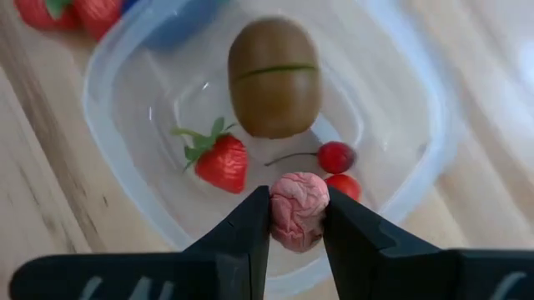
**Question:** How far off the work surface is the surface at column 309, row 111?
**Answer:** 33 mm.

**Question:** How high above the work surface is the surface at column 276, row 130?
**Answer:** 32 mm.

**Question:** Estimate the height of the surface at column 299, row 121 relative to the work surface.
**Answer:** 33 mm.

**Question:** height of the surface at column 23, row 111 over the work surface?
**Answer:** 0 mm.

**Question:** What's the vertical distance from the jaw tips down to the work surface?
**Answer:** 74 mm.

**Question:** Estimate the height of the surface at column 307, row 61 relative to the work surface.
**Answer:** 40 mm.

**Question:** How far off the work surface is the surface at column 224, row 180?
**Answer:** 24 mm.

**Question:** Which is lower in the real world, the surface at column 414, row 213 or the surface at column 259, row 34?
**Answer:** The surface at column 414, row 213.

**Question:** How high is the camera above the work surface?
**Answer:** 183 mm.

